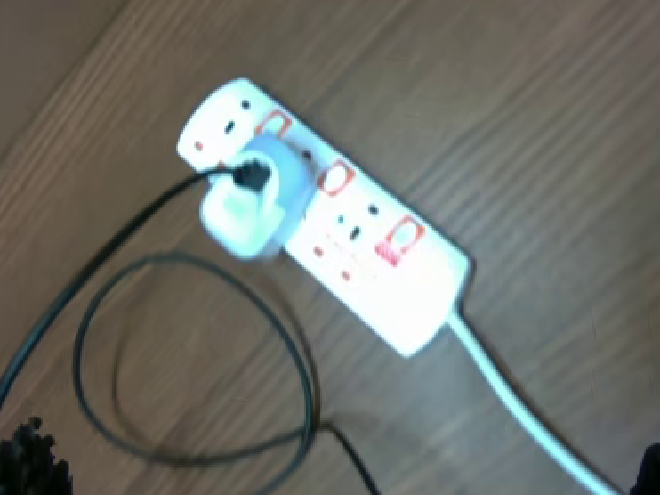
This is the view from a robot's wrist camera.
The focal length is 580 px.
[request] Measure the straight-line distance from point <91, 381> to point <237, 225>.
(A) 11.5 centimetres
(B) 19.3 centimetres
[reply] B
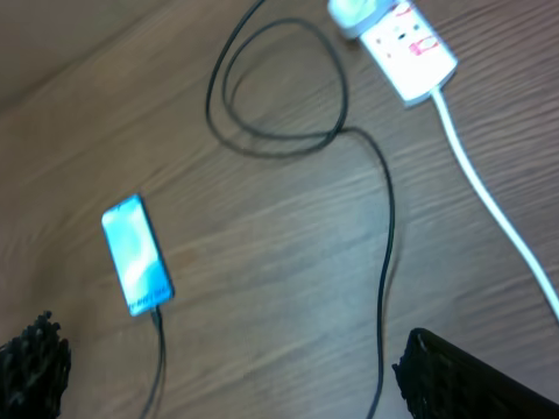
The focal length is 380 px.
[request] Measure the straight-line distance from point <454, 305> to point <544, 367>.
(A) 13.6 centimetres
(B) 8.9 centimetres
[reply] B
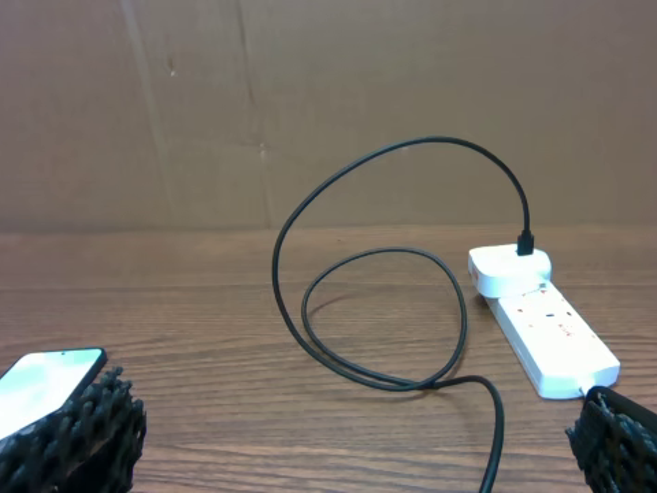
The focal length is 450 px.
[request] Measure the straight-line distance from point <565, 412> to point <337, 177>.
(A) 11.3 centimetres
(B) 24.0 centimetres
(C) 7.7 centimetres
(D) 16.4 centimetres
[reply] B
